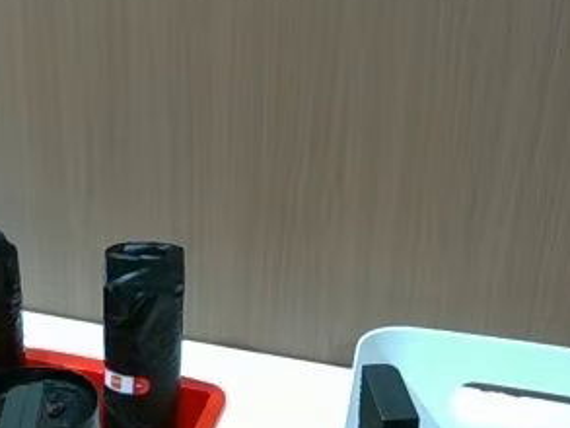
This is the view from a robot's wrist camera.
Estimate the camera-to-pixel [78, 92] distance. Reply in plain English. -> Estimated at 59.9 centimeters.
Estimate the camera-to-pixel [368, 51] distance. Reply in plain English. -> Estimated at 54.5 centimeters.
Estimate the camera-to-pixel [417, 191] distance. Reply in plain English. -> Estimated at 57.7 centimeters.
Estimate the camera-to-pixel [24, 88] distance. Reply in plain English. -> Estimated at 60.7 centimeters.
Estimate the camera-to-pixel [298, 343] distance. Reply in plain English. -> Estimated at 64.4 centimeters.
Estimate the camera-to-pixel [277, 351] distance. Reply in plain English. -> Estimated at 65.2 centimeters.
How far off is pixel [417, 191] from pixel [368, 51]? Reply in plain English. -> About 10.9 centimeters, straight-line.
